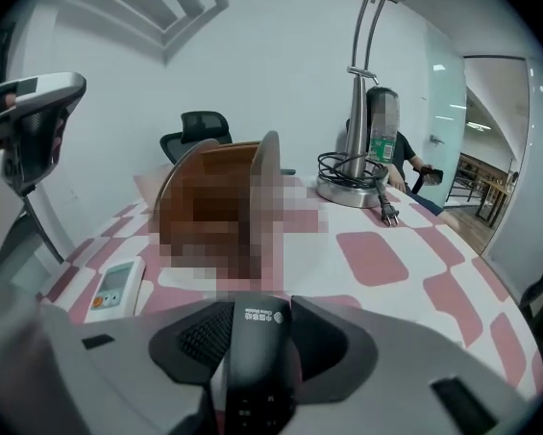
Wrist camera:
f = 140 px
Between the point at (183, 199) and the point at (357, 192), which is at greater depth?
That's the point at (357, 192).
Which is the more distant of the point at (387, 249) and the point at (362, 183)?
The point at (362, 183), it's more distant.
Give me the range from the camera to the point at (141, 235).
Around 21 centimeters.
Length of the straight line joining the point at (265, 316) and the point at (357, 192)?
approx 25 centimeters
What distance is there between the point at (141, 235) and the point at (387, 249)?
The distance is about 38 centimeters.
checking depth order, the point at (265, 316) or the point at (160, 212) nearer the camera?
The point at (265, 316) is closer.
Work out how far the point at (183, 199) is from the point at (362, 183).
~29 centimeters
